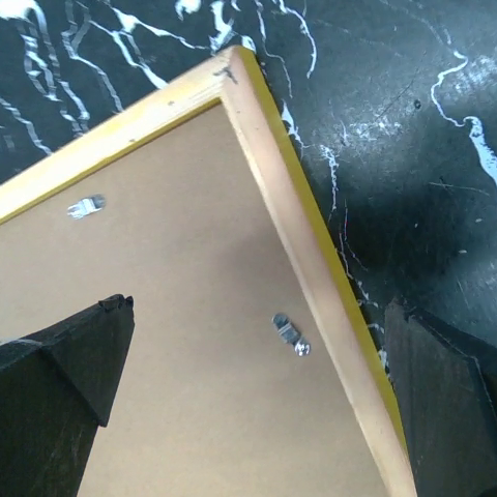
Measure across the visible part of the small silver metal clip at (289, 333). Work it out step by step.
Actual span ≈ 2.4 cm
Endpoints: (274, 316), (307, 354)
Span in pixels = √((307 - 274)² + (354 - 316)²) = 50 px
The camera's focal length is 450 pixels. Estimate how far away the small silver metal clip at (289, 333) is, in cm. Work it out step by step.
Depth = focal length × actual span / span in pixels = 450 × 2.4 / 50 = 21.6 cm
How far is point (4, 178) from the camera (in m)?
0.26
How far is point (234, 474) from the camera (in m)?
0.25
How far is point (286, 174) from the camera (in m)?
0.19
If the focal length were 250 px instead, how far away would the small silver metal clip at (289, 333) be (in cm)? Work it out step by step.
Depth = focal length × actual span / span in pixels = 250 × 2.4 / 50 = 12.0 cm
